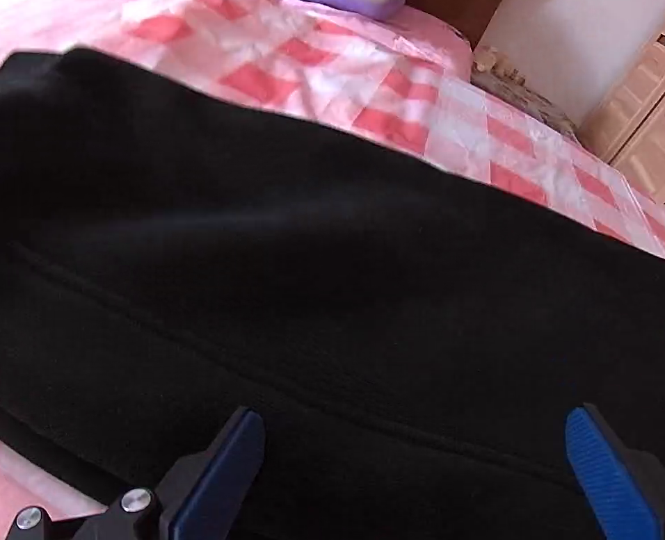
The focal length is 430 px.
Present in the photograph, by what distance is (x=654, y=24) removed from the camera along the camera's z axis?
4.069 ft

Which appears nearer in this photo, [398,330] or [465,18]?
[398,330]

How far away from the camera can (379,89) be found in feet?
1.262

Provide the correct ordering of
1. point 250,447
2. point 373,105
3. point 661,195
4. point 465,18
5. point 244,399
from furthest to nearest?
point 465,18 > point 661,195 > point 373,105 > point 244,399 > point 250,447

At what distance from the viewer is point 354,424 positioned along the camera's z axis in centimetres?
14.0

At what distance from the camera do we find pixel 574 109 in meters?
1.647

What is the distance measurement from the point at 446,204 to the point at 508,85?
1.586 m

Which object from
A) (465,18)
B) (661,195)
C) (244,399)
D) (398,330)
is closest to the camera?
(244,399)

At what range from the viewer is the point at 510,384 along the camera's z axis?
0.565 ft

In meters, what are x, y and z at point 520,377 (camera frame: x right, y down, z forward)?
(0.084, 0.049, 0.176)

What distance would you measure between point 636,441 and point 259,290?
7.88 inches

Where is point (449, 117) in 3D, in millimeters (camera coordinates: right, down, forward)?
(107, -149, 388)

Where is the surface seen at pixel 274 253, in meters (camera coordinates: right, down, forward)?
(-0.023, -0.007, 0.172)

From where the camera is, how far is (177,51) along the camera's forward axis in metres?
0.309

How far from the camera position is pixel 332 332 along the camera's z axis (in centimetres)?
16.5

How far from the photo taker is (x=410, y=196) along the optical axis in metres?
0.228

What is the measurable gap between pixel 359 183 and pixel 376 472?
0.480 ft

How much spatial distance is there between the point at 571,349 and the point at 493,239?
3.00 inches

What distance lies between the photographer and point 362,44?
18.07 inches

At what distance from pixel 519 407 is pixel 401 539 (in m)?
0.080

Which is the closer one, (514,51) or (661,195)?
(661,195)

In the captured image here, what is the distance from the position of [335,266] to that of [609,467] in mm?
130

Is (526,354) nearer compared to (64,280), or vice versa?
(64,280)
